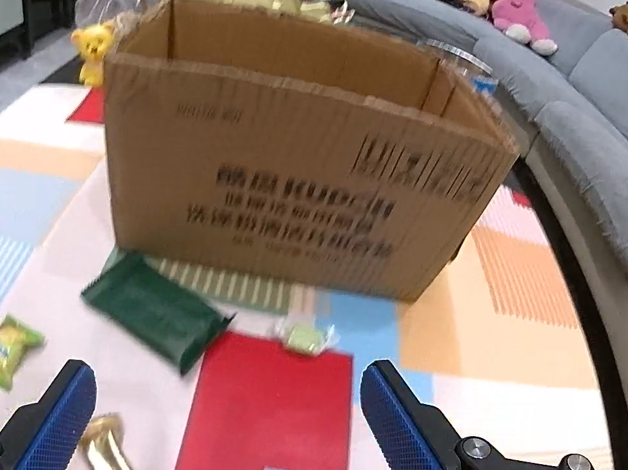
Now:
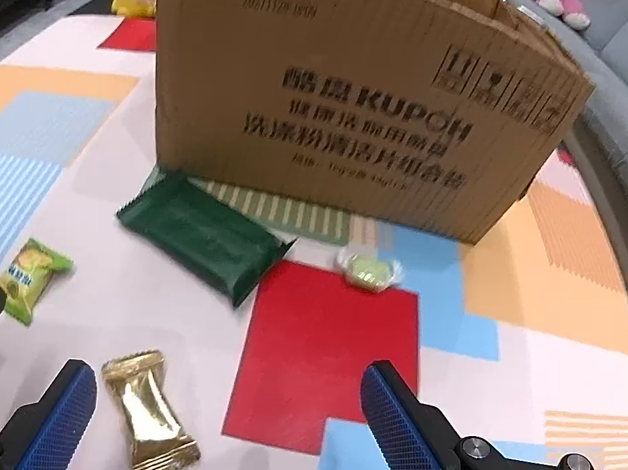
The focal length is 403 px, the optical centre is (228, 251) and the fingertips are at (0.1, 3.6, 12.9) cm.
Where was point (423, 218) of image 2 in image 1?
[360, 283]
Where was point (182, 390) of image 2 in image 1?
[138, 446]
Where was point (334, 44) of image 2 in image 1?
[259, 143]
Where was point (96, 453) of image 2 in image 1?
out of view
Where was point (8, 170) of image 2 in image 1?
out of view
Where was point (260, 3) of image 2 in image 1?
[191, 111]
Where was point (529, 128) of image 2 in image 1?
[451, 201]
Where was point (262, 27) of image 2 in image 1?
[194, 131]
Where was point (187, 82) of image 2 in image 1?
[134, 180]
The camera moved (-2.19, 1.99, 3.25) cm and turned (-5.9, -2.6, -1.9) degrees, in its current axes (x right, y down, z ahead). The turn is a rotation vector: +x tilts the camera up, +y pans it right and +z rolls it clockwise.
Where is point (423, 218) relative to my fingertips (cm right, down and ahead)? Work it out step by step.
In image 1: (360, 283)
Lens distortion: too large to triangulate
Depth ~ 24.3 cm
Right of the camera ~ 12.8 cm
Down from the camera ~ -2.2 cm
Offset = (right, down, depth) - fingertips = (12.8, -2.2, 24.3) - (0.1, 3.6, 12.9) = (12.7, -5.8, 11.4) cm
Between the fingers? no
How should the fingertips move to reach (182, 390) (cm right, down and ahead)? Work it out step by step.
In image 1: (138, 446)
Lens distortion: too large to triangulate
Depth ~ 18.0 cm
Right of the camera ~ -2.2 cm
Down from the camera ~ 6.5 cm
Offset = (right, down, depth) - fingertips = (-2.2, 6.5, 18.0) - (0.1, 3.6, 12.9) = (-2.3, 2.9, 5.1) cm
Between the fingers? no
